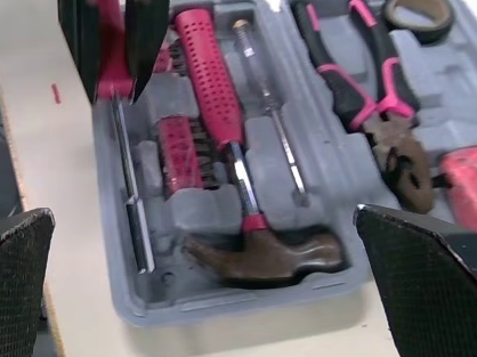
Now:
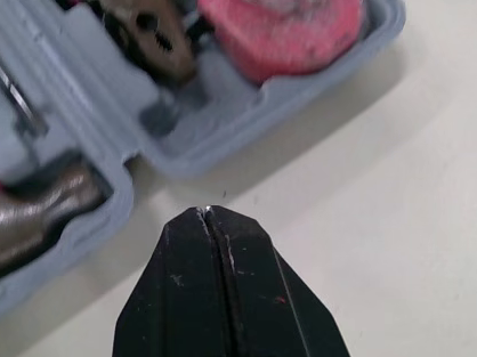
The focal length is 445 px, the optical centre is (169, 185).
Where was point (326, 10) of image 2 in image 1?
out of view
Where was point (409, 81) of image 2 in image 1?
out of view
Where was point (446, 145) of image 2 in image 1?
out of view
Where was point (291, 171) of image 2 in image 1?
hidden
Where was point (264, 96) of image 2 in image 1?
hidden
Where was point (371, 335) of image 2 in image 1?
out of view
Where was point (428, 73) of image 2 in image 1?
out of view
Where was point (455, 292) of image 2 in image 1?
out of view
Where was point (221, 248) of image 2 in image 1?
on the gripper
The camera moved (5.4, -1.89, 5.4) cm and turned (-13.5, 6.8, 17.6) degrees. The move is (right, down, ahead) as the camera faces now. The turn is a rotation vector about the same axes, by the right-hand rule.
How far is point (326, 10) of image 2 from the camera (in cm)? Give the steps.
Match in image 1: out of view, so can't triangulate
Depth by eye: about 16.5 cm
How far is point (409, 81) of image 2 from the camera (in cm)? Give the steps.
Match in image 1: out of view, so can't triangulate
Depth by eye: about 17.1 cm
